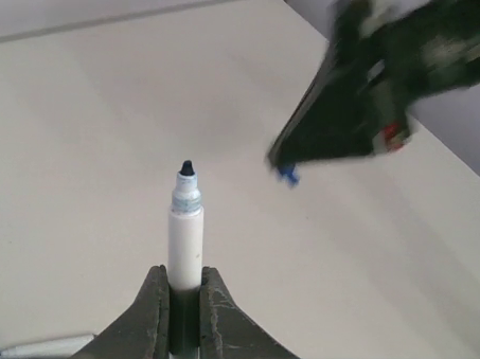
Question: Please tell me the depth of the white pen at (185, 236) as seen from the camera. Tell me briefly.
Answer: Estimated at 11.6 centimeters.

